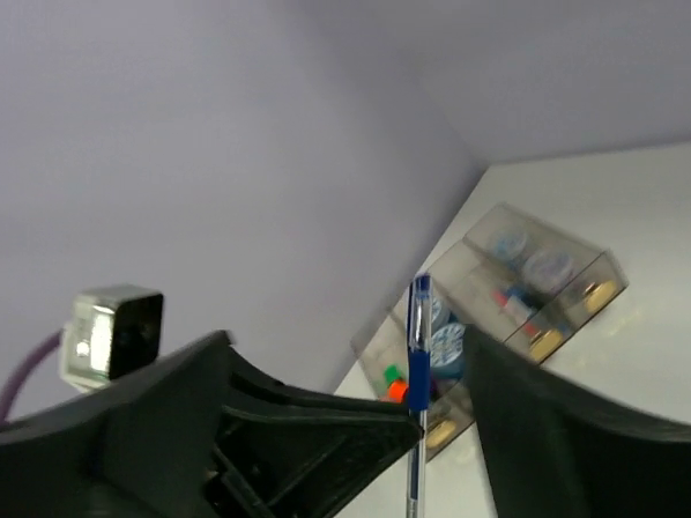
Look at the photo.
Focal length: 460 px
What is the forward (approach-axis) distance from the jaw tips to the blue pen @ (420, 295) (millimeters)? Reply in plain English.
The blue pen @ (420, 295) lies ahead of the gripper tips, along the gripper axis, by 50 millimeters.
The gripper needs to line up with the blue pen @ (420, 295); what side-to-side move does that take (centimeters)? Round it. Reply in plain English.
The lateral move that lines the hand up with the blue pen @ (420, 295) is 3 centimeters to the right.
